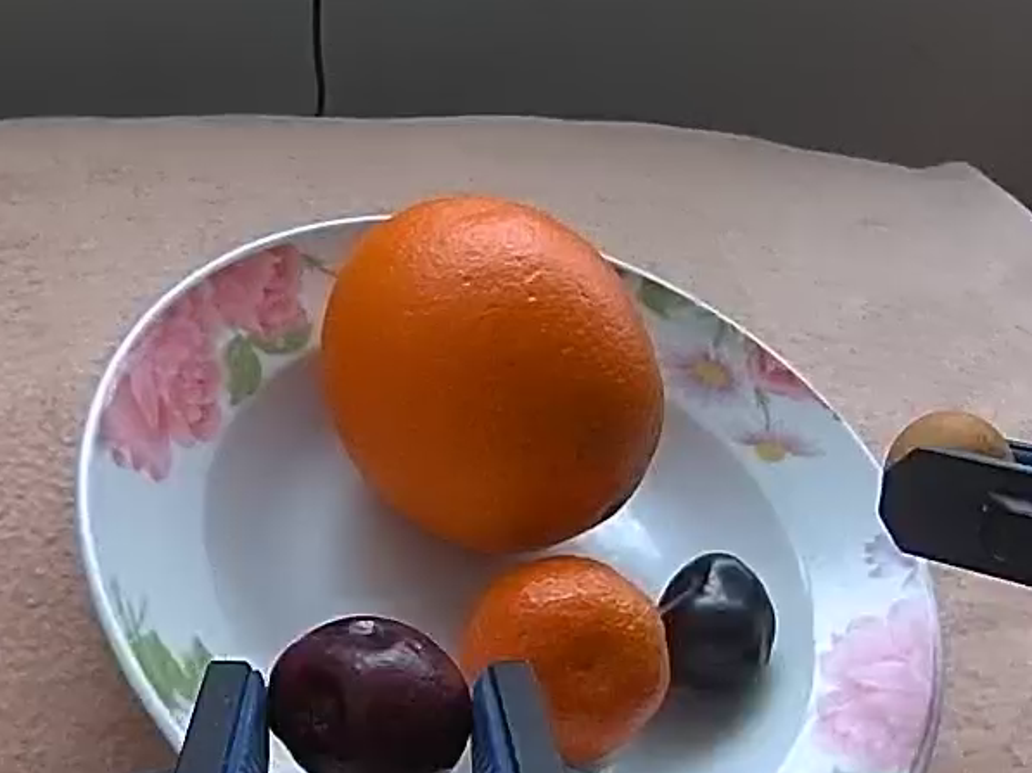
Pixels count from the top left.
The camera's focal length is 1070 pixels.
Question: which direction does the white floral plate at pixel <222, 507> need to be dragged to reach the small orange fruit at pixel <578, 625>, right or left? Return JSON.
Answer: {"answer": "right"}

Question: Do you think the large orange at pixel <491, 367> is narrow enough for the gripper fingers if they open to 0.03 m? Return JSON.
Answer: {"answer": false}

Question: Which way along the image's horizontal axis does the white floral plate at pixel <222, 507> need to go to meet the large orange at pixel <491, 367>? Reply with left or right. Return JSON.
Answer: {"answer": "right"}

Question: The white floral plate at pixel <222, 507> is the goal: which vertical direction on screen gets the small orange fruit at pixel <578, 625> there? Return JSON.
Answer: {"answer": "up"}

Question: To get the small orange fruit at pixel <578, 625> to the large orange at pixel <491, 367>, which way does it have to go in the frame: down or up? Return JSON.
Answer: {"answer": "up"}

